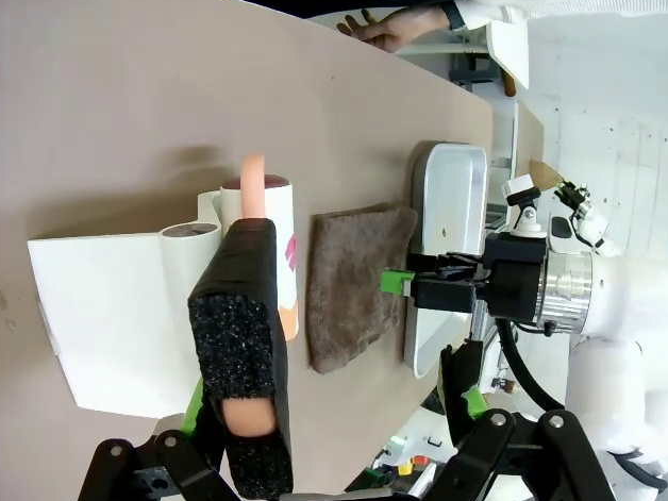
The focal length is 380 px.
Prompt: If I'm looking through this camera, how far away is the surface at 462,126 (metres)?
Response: 0.624 m

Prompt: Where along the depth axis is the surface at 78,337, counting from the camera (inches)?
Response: 6.5 in

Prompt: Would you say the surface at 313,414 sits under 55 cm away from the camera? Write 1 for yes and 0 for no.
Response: 1

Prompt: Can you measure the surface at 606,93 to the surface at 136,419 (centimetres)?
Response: 368.4 cm

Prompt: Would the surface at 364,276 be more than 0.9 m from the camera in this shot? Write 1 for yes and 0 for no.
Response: 0

